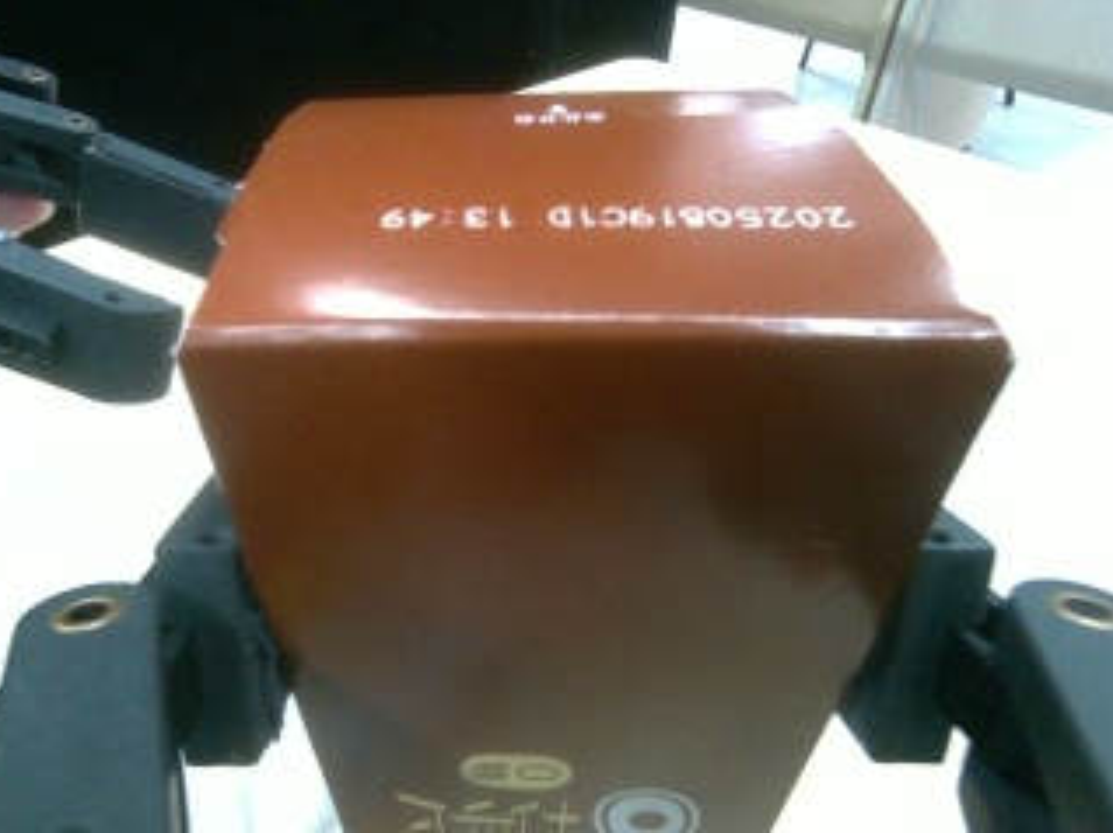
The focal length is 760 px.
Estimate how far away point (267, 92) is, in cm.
123.8
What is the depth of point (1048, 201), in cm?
44.5
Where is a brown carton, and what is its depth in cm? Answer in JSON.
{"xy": [586, 502], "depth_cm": 6.1}
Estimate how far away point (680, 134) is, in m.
0.073
